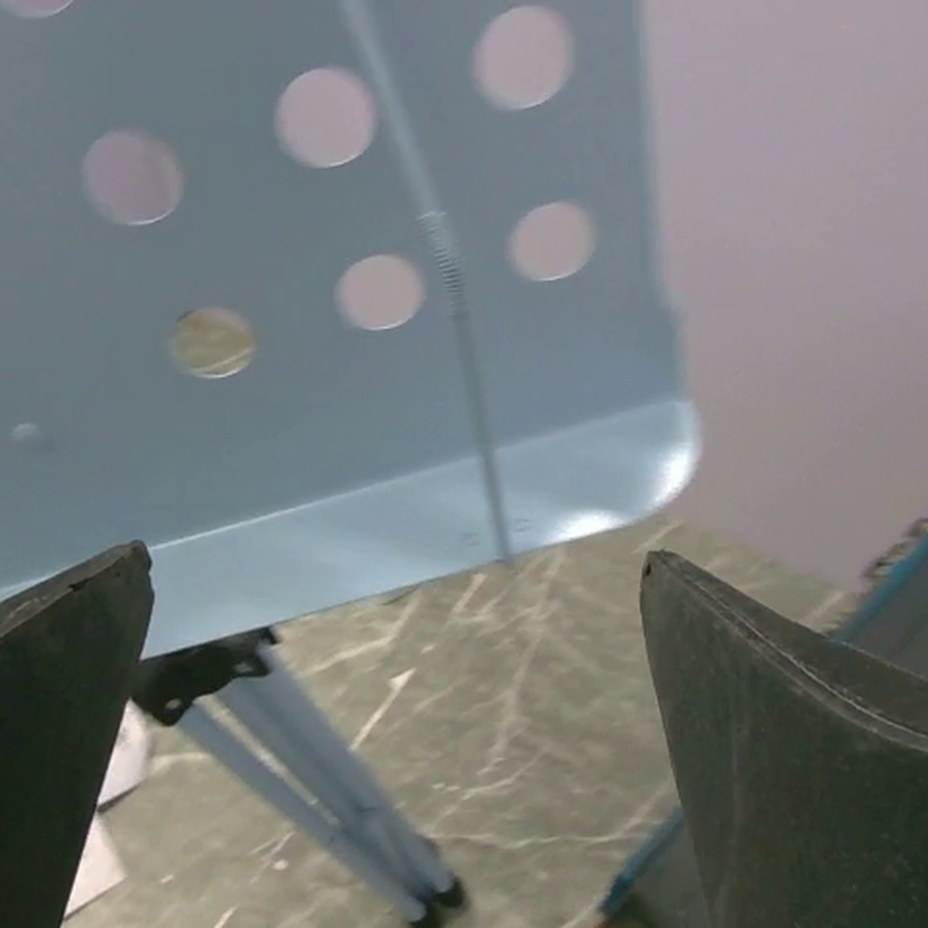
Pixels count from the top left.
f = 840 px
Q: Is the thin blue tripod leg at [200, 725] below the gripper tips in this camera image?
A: Yes.
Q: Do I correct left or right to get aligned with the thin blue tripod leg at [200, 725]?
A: Looks like left.
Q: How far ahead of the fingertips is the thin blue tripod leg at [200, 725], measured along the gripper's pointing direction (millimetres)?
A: 66 mm ahead.
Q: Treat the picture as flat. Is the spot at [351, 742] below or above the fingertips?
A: In the picture, the spot at [351, 742] is below the fingertips.
